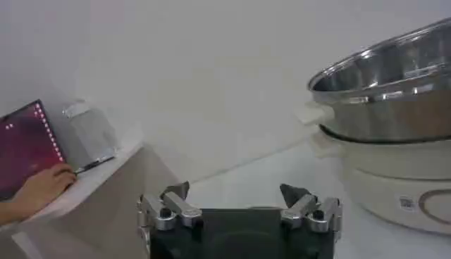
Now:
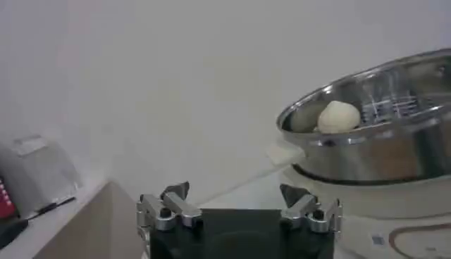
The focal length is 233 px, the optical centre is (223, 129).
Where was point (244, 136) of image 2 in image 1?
[273, 106]
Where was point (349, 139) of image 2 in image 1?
[384, 95]
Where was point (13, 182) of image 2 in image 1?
[63, 139]
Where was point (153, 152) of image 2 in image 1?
[184, 119]
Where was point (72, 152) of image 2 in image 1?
[111, 116]
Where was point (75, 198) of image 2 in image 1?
[114, 158]
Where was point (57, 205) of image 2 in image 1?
[100, 162]
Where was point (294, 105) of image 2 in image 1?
[327, 70]
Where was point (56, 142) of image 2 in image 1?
[97, 107]
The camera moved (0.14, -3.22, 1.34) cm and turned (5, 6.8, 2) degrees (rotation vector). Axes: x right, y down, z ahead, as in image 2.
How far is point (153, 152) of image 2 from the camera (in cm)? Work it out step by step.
In image 1: (184, 119)
Lens distortion: small
Corrected for the turn = (184, 119) rotated by (-5, -6.8, -2) degrees = (155, 141)
Disparity in y = 141 - 152 = -11 px
Pixels from centre = 141 - 129 = 12 px
Depth = (focal length × move down - pixels from centre × move ahead) / disparity = (233 × (-3.22) - 12 × 1.34) / (-11) = (-750.26 - 16.08) / (-11) = -766.34 / (-11) = 69.7 cm
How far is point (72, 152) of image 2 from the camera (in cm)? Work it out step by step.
In image 1: (111, 116)
Lens distortion: small
Corrected for the turn = (111, 116) rotated by (-5, -6.8, -2) degrees = (75, 141)
Disparity in y = 141 - 152 = -11 px
Pixels from centre = 141 - 129 = 12 px
Depth = (focal length × move down - pixels from centre × move ahead) / disparity = (233 × (-3.22) - 12 × 1.34) / (-11) = (-750.26 - 16.08) / (-11) = -766.34 / (-11) = 69.7 cm
